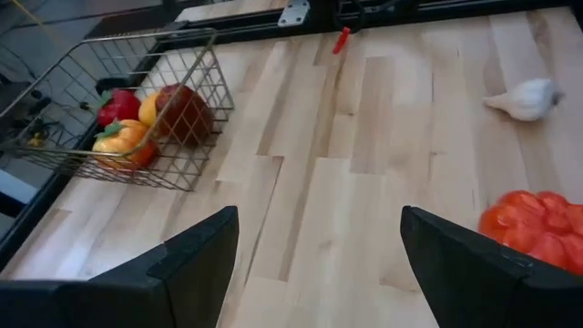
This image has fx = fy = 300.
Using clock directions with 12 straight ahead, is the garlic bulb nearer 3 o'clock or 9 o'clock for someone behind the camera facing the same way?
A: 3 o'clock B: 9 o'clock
A
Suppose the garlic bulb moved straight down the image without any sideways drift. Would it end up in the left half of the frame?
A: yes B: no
B
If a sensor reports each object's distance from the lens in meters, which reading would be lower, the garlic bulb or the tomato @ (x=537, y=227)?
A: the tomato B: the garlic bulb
A
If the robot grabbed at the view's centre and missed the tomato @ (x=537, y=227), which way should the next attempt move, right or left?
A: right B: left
A
